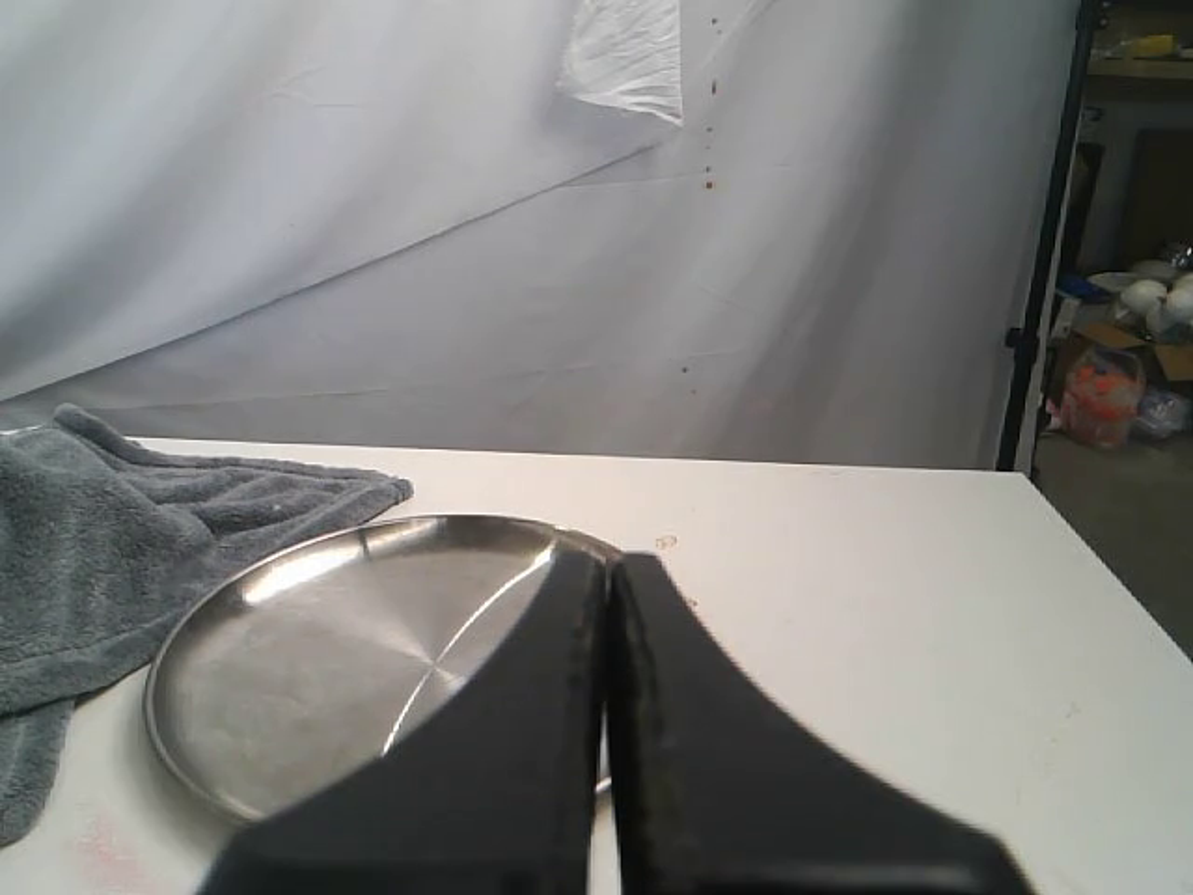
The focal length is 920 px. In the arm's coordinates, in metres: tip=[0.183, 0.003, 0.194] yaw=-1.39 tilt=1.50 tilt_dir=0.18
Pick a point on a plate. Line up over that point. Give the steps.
Plate: at (319, 653)
Where the gripper would land: below the picture
Error right in the picture ≈ -0.133 m
Error up in the picture ≈ 0.285 m
Picture right, in the arm's axes = (cos(yaw), sin(yaw)) = (cos(-1.39), sin(-1.39)) = (0.180, -0.984)
Picture up, in the arm's axes = (-sin(yaw), cos(yaw)) = (0.984, 0.180)
Move = error right * picture right + error up * picture up = -0.133 * (0.180, -0.984) + 0.285 * (0.984, 0.180) = (0.256, 0.182) m
Goal = tip + move = (0.183, 0.003) + (0.256, 0.182) = (0.439, 0.185) m
Length of the move = sqrt(0.256^2 + 0.182^2) = 0.314 m
Already lined up (within 0.02 m)? 0.314 >= 0.02, so no
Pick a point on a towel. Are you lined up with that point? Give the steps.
Towel: at (131, 562)
Where the gripper would land: below the picture
Error right in the picture ≈ -0.235 m
Error up in the picture ≈ 0.315 m
Picture right, in the arm's axes = (cos(yaw), sin(yaw)) = (cos(-1.39), sin(-1.39)) = (0.180, -0.984)
Picture up, in the arm's axes = (-sin(yaw), cos(yaw)) = (0.984, 0.180)
Move = error right * picture right + error up * picture up = -0.235 * (0.180, -0.984) + 0.315 * (0.984, 0.180) = (0.268, 0.288) m
Goal = tip + move = (0.183, 0.003) + (0.268, 0.288) = (0.451, 0.291) m
Length of the move = sqrt(0.268^2 + 0.288^2) = 0.393 m
Lined up (within 0.02 m)? 0.393 >= 0.02, so no
